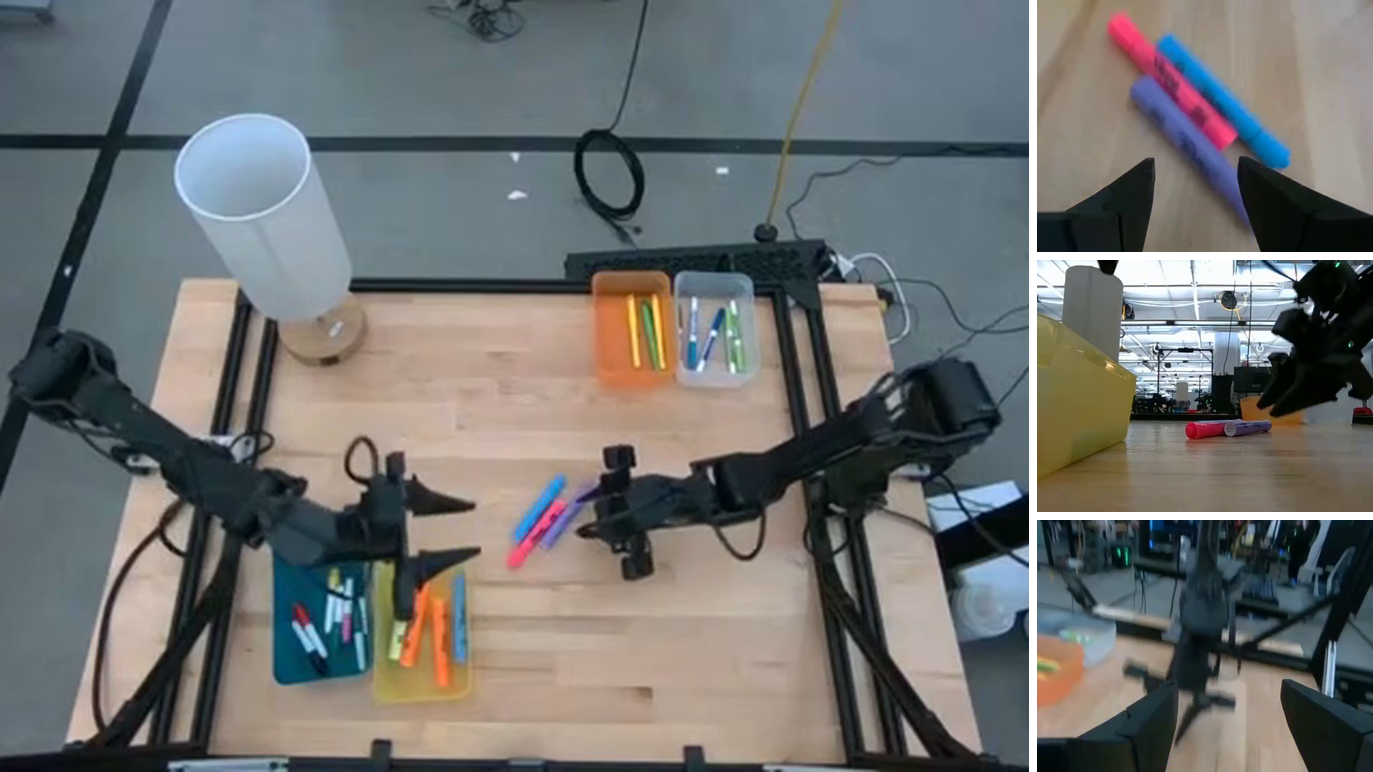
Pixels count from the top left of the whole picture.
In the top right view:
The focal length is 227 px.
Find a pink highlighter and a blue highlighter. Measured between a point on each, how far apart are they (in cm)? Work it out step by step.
Pink highlighter: pixel (1171, 80), depth ≈ 14.7 cm
Blue highlighter: pixel (1223, 101), depth ≈ 15.2 cm
Difference in the image plane ≈ 3.7 cm
Depth difference = 15.2 - 14.7 = 0.5 cm
Straight-line distance = √(difference in the image plane² + depth difference²) = √(3.7² + 0.5²) = 3.7 cm
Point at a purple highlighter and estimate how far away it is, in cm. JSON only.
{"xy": [1185, 146], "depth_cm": 13.3}
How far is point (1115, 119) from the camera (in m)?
0.145
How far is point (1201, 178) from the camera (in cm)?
14.3
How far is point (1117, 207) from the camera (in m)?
0.060
